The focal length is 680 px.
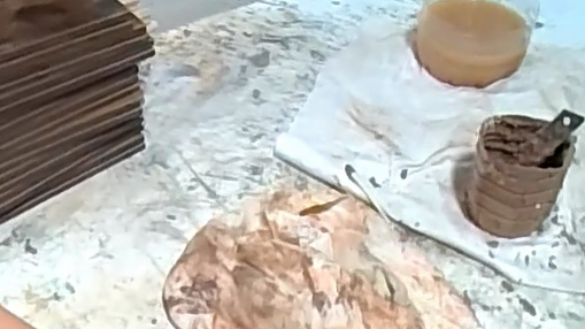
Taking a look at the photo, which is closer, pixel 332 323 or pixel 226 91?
pixel 332 323

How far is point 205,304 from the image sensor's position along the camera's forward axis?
0.437 m

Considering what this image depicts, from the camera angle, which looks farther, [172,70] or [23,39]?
[172,70]

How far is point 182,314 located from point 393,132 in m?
0.245

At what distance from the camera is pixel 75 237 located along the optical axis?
50.8 cm

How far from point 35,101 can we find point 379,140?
27.5 cm

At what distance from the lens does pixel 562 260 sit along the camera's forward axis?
49.1cm

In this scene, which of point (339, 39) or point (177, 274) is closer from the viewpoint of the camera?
point (177, 274)

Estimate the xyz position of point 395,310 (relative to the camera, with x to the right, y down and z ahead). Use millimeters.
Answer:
(66, 93, 432)

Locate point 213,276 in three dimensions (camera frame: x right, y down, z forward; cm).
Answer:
(-5.1, 7.3, 44.2)

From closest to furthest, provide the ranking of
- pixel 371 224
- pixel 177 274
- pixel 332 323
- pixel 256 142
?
pixel 332 323
pixel 177 274
pixel 371 224
pixel 256 142

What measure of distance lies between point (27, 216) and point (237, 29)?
297mm

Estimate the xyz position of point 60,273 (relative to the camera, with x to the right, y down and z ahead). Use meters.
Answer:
(-0.164, 0.077, 0.484)

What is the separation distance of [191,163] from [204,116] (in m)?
0.062

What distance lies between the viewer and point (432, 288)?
0.475m

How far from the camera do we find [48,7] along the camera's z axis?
18.76 inches

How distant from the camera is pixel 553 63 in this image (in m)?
0.615

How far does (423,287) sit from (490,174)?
9.1 cm

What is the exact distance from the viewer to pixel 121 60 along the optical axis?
19.95 inches

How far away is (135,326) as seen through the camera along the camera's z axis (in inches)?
17.94

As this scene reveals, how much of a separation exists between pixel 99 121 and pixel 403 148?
0.247 m

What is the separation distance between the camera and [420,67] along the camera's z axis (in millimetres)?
657

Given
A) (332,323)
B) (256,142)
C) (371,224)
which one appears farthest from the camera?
(256,142)
